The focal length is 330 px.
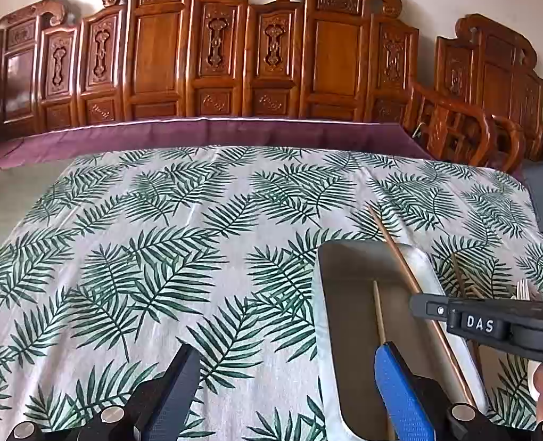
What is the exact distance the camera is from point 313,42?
1.151 meters

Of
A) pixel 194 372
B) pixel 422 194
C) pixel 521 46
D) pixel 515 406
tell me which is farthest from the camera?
pixel 521 46

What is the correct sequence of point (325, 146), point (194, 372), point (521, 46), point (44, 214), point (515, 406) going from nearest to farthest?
point (194, 372), point (515, 406), point (44, 214), point (325, 146), point (521, 46)

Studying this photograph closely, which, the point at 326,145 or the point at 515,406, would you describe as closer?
the point at 515,406

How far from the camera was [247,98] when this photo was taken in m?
1.216

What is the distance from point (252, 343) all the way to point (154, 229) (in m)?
0.221

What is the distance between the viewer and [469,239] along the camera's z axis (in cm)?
44.8

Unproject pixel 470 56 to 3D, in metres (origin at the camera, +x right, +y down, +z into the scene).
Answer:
(0.882, -0.788, 1.162)

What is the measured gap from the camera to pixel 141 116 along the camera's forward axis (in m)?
1.219

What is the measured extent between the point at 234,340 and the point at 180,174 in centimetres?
35.2

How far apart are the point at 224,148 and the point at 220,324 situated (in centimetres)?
42.5

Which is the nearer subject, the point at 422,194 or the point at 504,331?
the point at 504,331

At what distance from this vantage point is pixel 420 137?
113.0cm

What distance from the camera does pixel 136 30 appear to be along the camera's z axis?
3.554 feet

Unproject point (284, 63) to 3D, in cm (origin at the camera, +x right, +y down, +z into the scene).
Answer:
(4.1, -61.9, 117.9)

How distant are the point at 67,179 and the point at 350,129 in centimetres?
94.5

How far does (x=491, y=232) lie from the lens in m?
0.472

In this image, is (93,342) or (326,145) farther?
(326,145)

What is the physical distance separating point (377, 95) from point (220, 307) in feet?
3.920

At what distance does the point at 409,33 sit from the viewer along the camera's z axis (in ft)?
3.708

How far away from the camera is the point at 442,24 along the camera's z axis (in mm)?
1135

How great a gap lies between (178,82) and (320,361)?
3.971 ft

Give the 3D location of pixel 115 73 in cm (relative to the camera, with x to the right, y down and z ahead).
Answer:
(-63.6, -61.8, 113.9)
